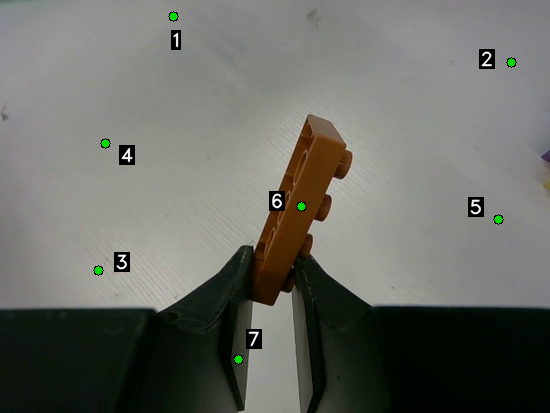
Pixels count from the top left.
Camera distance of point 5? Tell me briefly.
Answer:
11.0 in.
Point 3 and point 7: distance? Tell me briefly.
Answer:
Close to 11.6 in.
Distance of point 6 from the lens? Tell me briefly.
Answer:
4.2 in, roughly.
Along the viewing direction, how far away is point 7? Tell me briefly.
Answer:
Roughly 3.2 in.
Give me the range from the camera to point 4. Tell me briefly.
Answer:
13.8 in, roughly.
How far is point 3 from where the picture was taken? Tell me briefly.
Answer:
It's about 12.9 in away.
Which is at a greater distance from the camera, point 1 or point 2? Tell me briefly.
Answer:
The farther one is point 1.
